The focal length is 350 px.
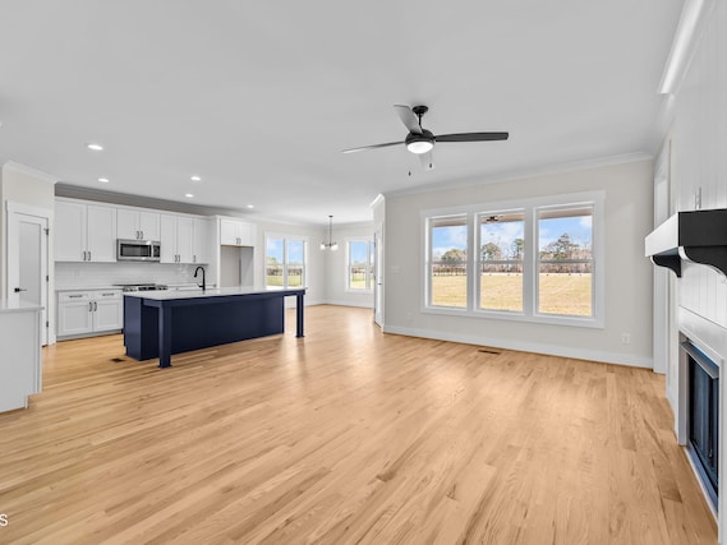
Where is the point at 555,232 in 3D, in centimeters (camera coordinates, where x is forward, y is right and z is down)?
(497, 273, -56)

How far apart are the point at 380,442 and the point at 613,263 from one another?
387cm

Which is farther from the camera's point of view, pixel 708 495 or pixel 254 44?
pixel 254 44

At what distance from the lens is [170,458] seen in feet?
7.51

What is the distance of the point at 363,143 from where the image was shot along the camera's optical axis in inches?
160

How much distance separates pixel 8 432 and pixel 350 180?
4763 mm

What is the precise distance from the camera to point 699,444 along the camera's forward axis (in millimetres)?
2084

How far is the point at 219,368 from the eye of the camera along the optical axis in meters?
4.31

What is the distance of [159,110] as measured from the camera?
3.29m

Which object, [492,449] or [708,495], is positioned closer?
[708,495]

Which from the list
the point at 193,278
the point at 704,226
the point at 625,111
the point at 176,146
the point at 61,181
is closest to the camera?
the point at 704,226

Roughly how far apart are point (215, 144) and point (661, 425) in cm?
509

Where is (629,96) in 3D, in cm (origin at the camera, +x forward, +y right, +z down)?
(290, 223, -148)

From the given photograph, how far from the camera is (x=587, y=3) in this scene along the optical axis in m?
1.89

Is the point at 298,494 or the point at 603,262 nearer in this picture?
the point at 298,494

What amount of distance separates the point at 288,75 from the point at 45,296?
5.55 m

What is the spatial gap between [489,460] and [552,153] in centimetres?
373

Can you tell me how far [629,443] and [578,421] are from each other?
15.4 inches

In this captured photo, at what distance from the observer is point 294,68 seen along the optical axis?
2566 millimetres

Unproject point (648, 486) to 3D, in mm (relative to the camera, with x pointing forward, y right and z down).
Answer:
(1948, 1607, 1210)

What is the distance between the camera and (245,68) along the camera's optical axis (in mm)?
2577

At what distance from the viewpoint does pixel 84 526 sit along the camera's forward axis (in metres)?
1.70

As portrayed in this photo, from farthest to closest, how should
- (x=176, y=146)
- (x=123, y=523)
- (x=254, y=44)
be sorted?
(x=176, y=146)
(x=254, y=44)
(x=123, y=523)
